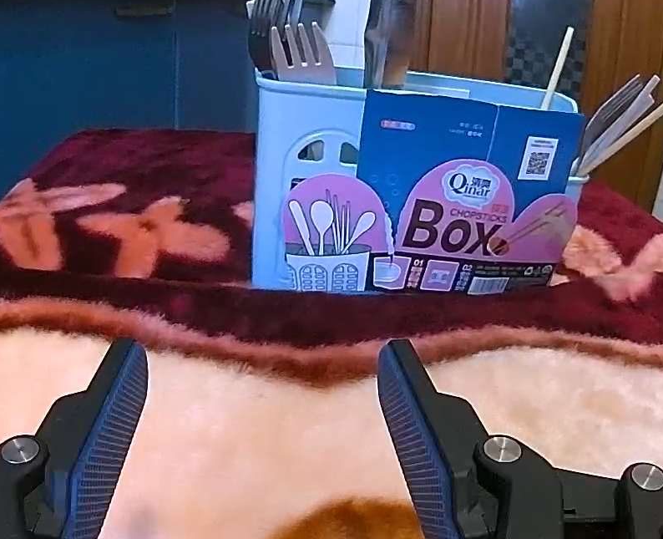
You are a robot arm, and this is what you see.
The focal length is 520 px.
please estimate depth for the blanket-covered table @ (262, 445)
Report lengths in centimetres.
Approximately 17.4 cm

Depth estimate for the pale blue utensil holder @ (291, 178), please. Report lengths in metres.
Approximately 0.244 m

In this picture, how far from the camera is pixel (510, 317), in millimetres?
Approximately 261 mm

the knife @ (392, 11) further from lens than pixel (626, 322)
No

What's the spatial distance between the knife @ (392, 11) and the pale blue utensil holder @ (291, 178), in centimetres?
Approximately 9.2 cm

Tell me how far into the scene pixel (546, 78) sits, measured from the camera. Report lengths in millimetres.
Approximately 1384 mm

